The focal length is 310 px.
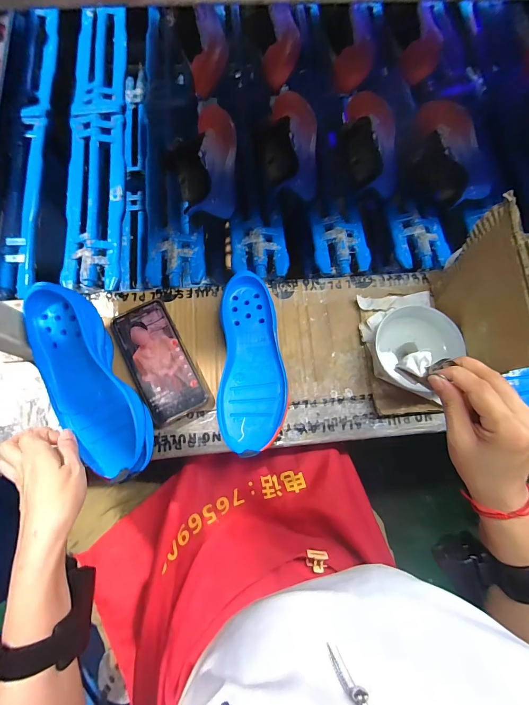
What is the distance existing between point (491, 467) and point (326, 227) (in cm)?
43.3

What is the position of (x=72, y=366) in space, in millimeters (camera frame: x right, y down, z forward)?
(-224, 16, 365)

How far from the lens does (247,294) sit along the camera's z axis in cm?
43.3

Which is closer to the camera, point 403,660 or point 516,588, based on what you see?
point 403,660

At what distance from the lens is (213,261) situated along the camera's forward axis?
0.706 m

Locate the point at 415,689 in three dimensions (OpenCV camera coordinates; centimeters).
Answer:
(9.6, 21.3, 19.8)

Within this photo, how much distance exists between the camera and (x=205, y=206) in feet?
1.644

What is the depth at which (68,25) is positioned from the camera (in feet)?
2.149

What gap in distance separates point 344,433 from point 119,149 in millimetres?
640

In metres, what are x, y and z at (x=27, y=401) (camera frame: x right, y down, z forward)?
(-0.318, 0.065, 0.420)

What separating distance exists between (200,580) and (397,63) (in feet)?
3.207

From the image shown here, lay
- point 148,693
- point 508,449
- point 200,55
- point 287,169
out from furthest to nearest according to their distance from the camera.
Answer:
point 200,55 → point 287,169 → point 148,693 → point 508,449

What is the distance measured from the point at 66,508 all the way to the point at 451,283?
19.94 inches

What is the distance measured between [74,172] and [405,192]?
0.604 m

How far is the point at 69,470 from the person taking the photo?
0.314 m

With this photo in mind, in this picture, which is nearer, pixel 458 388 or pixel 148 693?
pixel 458 388

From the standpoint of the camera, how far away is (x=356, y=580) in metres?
0.244

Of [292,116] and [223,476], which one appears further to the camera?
[292,116]

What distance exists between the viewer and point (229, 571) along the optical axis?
0.397 meters

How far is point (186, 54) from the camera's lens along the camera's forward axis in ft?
1.961

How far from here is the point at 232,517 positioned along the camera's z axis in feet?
1.563

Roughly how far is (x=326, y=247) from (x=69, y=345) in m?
0.410

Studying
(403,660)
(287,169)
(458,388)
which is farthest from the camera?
(287,169)
